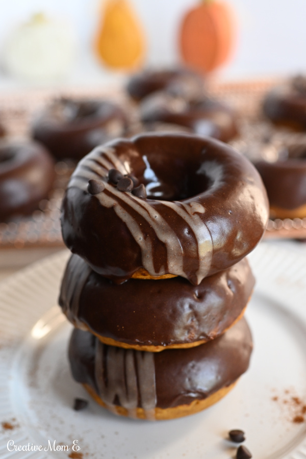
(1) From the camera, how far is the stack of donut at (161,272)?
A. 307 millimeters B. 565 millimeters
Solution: A. 307 millimeters
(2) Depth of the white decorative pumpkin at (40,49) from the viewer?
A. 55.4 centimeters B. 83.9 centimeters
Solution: B. 83.9 centimeters
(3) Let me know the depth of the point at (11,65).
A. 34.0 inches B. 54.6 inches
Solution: A. 34.0 inches
